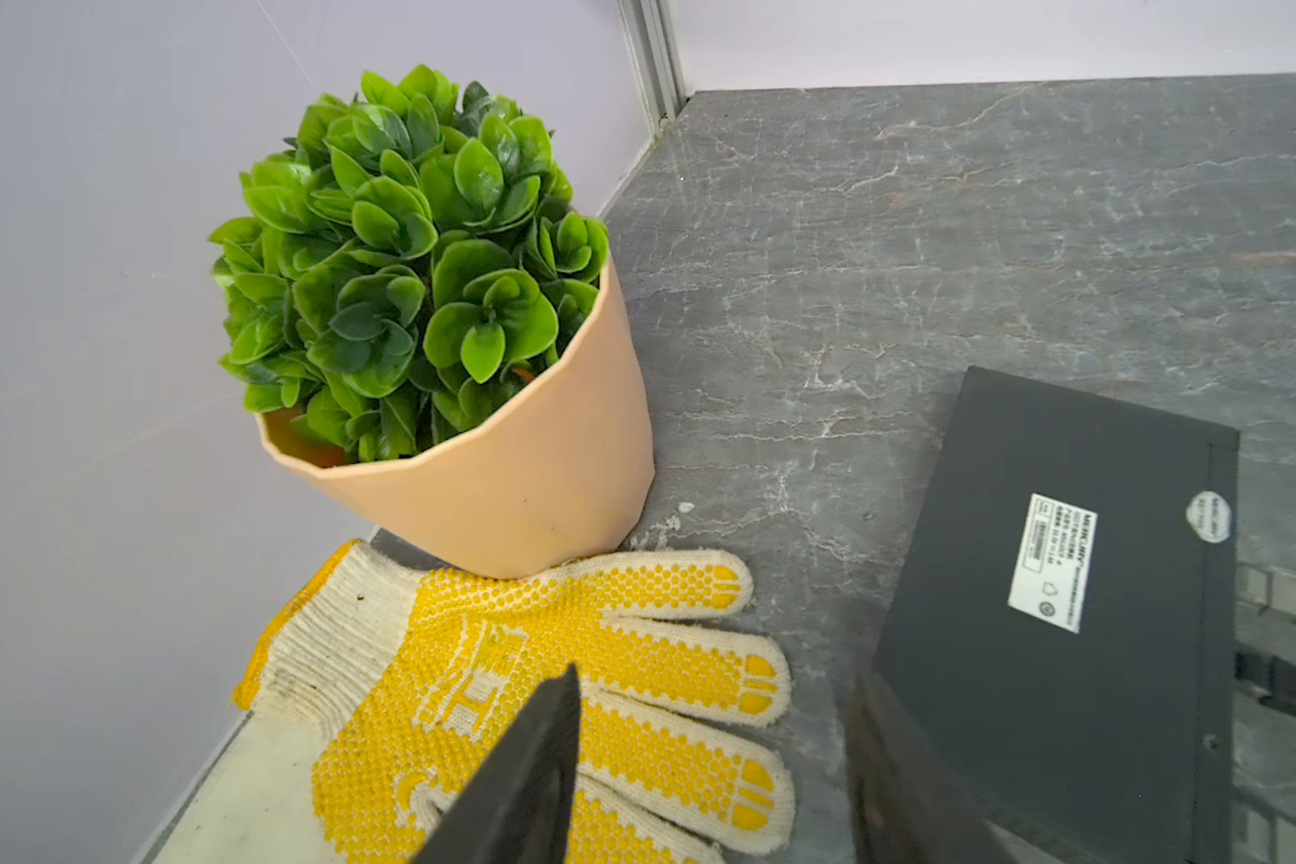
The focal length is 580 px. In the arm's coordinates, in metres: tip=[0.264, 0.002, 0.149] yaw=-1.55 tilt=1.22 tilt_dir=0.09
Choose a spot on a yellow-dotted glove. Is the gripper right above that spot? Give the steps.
Yellow-dotted glove: at (535, 661)
Where the gripper would land: (765, 836)
Offset right in the image ≈ -0.093 m
Offset up in the image ≈ 0.061 m
Image right, in the arm's axes = (cos(yaw), sin(yaw)) = (cos(-1.55), sin(-1.55)) = (0.021, -1.000)
Image up, in the arm's axes = (-sin(yaw), cos(yaw)) = (1.000, 0.021)
Move = offset right × image right + offset up × image up = -0.093 × (0.021, -1.000) + 0.061 × (1.000, 0.021) = (0.059, 0.094) m
Target = tip + move = (0.264, 0.002) + (0.059, 0.094) = (0.323, 0.096) m
Distance to move = √(0.059² + 0.094²) = 0.111 m
Lined up (within 0.02 m)? 0.111 ≥ 0.02, so no
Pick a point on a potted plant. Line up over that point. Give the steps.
Potted plant: at (402, 263)
Where the gripper would land: (765, 836)
Offset right in the image ≈ -0.088 m
Offset up in the image ≈ 0.122 m
Image right, in the arm's axes = (cos(yaw), sin(yaw)) = (cos(-1.55), sin(-1.55)) = (0.021, -1.000)
Image up, in the arm's axes = (-sin(yaw), cos(yaw)) = (1.000, 0.021)
Move = offset right × image right + offset up × image up = -0.088 × (0.021, -1.000) + 0.122 × (1.000, 0.021) = (0.120, 0.091) m
Target = tip + move = (0.264, 0.002) + (0.120, 0.091) = (0.384, 0.093) m
Distance to move = √(0.120² + 0.091²) = 0.151 m
Lined up to begin with (within 0.02 m)? 0.151 ≥ 0.02, so no
